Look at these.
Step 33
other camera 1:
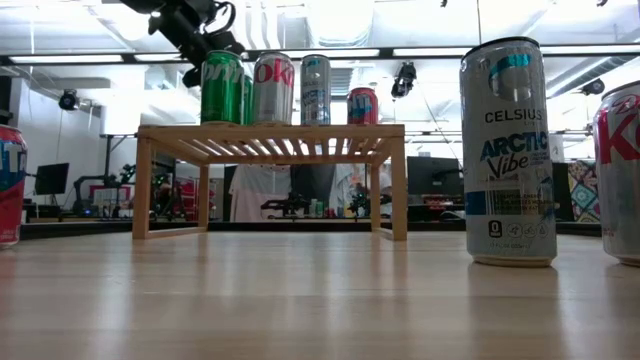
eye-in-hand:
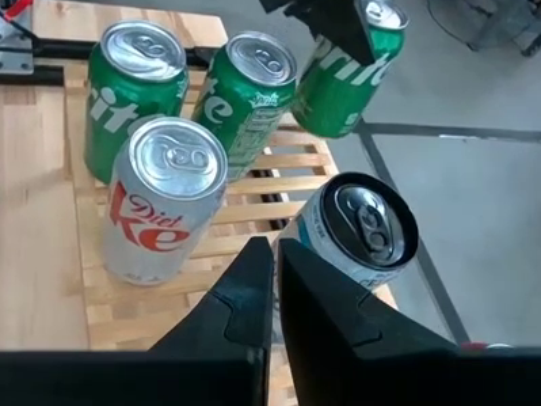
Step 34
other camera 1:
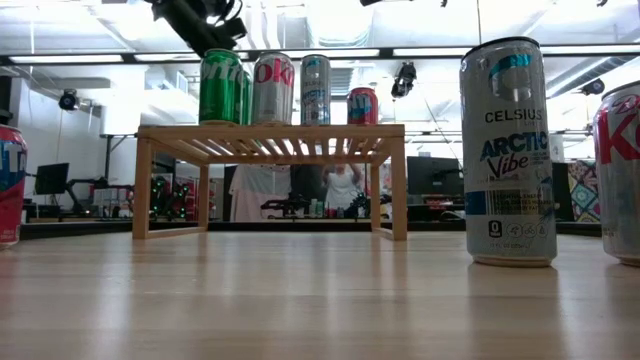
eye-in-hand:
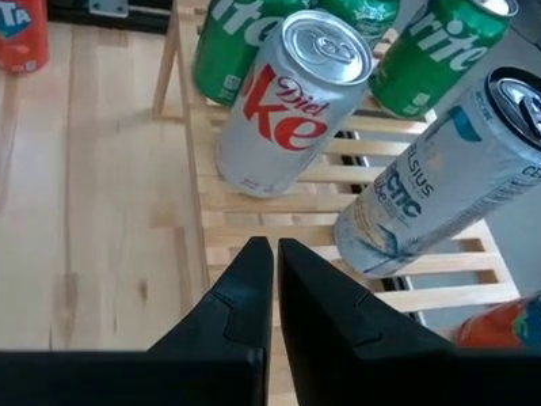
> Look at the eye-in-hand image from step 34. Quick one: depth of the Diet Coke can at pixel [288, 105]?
23.4 centimeters
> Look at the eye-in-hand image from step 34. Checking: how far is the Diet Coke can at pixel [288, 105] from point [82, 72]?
39.4 centimeters
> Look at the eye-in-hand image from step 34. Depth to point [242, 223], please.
31.6 centimeters
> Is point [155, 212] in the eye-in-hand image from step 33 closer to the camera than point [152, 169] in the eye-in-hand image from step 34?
yes
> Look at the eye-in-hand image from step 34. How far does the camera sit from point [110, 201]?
45.8 centimeters
